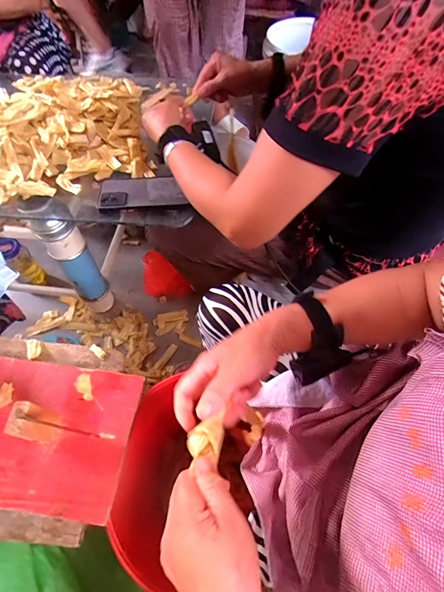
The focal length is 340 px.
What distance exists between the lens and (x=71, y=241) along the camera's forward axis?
2.239ft

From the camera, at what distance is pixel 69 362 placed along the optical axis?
0.475 meters

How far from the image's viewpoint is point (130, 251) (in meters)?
1.123

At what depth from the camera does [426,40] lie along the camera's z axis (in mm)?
269

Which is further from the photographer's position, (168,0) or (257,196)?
(168,0)

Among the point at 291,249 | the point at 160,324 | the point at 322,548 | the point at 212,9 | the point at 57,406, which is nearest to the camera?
the point at 322,548

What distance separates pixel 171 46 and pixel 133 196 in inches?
32.47

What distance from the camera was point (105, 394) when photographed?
0.446 metres

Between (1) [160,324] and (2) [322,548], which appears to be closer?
(2) [322,548]

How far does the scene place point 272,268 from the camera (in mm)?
647

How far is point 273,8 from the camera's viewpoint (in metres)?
1.404

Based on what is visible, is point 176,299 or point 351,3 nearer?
point 351,3

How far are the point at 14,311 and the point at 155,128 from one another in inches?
22.08

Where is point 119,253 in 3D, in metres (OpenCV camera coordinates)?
(-0.341, -0.142, 1.119)

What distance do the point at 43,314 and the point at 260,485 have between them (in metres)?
0.831

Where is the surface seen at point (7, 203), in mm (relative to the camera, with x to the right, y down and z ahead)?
(-388, -167, 606)

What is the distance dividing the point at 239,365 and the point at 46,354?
29.9 cm

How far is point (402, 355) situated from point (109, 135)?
0.641 meters

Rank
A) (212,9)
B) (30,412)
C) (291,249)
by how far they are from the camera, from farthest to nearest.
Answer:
(212,9) → (291,249) → (30,412)

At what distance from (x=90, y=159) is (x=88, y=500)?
57.6 centimetres

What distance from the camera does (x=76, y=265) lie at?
30.41 inches

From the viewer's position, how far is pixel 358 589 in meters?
0.282

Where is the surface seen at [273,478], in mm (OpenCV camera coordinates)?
(63, 224, 412)
